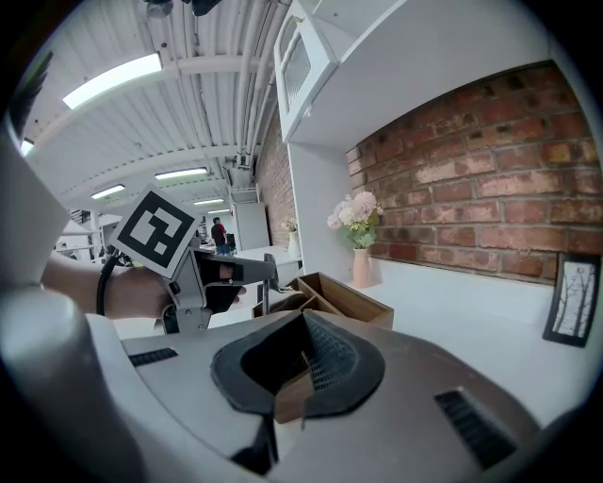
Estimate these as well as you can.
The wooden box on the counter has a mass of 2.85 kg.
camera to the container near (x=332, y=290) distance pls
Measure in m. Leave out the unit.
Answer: 0.270
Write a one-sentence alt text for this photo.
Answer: A wide-angle view past a gripper shows a white counter with a wooden box, flowers in a pink vase and a framed picture by a brick wall.
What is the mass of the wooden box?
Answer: 2.85 kg
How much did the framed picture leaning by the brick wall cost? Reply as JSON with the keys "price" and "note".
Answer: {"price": null, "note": "The price can't be told from the photo."}
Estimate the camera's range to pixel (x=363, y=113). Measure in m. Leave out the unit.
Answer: 0.290
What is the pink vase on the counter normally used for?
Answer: Holding flowers
